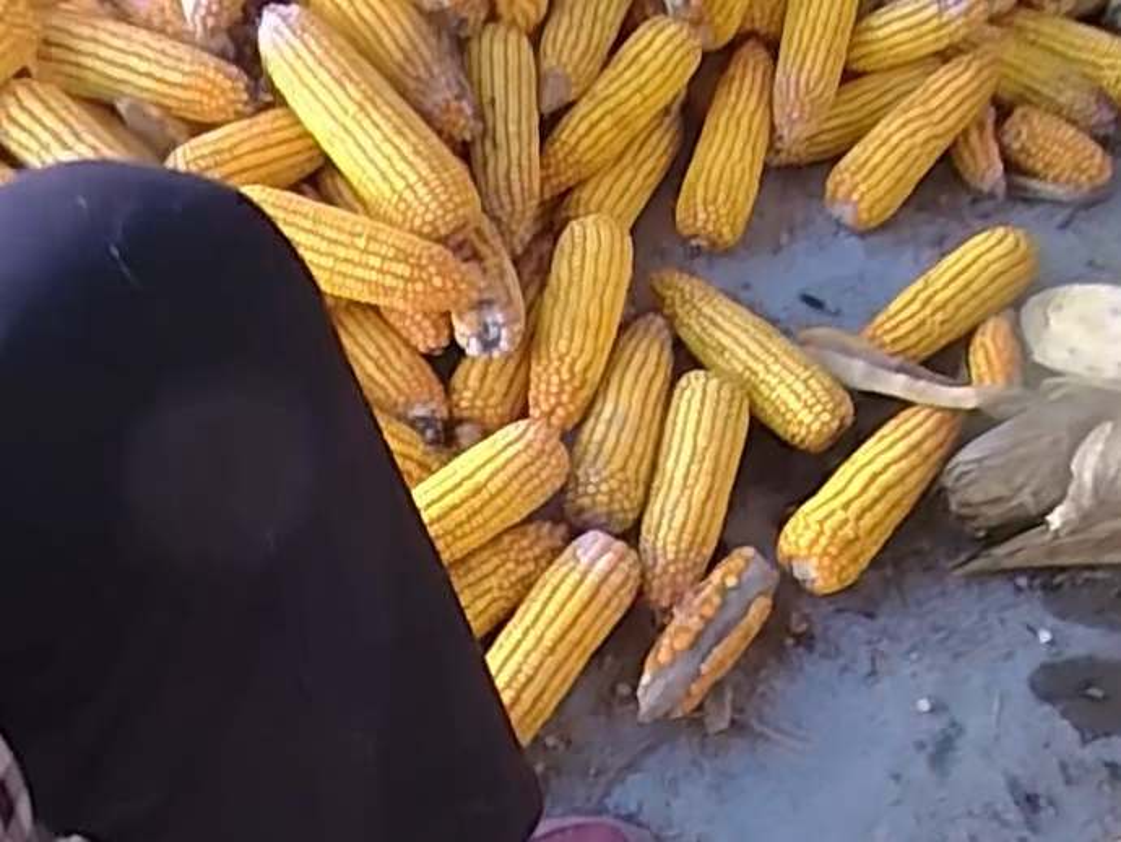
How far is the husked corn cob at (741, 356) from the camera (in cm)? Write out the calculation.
Endpoints: (654, 272), (837, 437)
Real span ≈ 17.3 cm
Apparent span = √((837 − 654)² + (437 − 272)²) = 246 px
Focal length ≈ 1150 px
Distance = focal length × real span ÷ apparent span = 1150 × 17.3 ÷ 246 = 80.9 cm
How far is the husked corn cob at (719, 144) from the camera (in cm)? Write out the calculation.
Endpoints: (761, 42), (700, 248)
Real span ≈ 16.9 cm
Apparent span = √((761 − 700)² + (248 − 42)²) = 215 px
Distance = focal length × real span ÷ apparent span = 1150 × 16.9 ÷ 215 = 90.4 cm
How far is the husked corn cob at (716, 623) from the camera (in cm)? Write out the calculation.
Endpoints: (764, 557), (641, 722)
Real span ≈ 12.7 cm
Apparent span = √((764 − 641)² + (722 − 557)²) = 206 px
Distance = focal length × real span ÷ apparent span = 1150 × 12.7 ÷ 206 = 70.9 cm
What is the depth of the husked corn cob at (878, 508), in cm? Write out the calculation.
Endpoints: (945, 409), (802, 587)
Real span ≈ 14.9 cm
Apparent span = √((945 − 802)² + (587 − 409)²) = 228 px
Distance = focal length × real span ÷ apparent span = 1150 × 14.9 ÷ 228 = 75.2 cm
